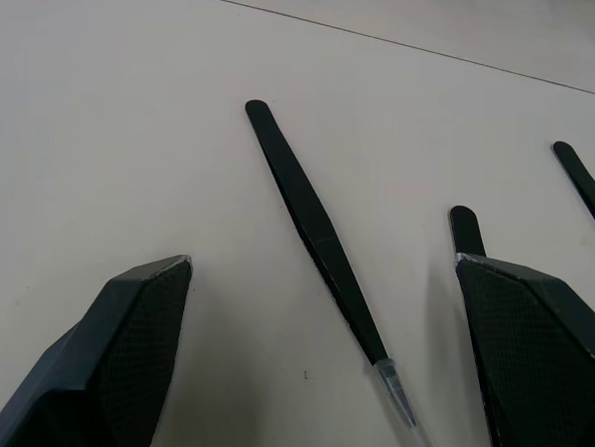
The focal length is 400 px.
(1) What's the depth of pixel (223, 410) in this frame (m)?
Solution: Its depth is about 0.082 meters.
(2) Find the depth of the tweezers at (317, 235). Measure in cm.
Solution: The tweezers at (317, 235) sits about 10.8 centimeters away.
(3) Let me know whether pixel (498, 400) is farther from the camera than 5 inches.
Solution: nope
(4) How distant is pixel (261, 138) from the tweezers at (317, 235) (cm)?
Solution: Around 4.0 centimeters, point to point.
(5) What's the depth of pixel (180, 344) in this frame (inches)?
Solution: It's about 3.5 inches away.
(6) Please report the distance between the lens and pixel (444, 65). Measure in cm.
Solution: That's 17.2 centimeters.
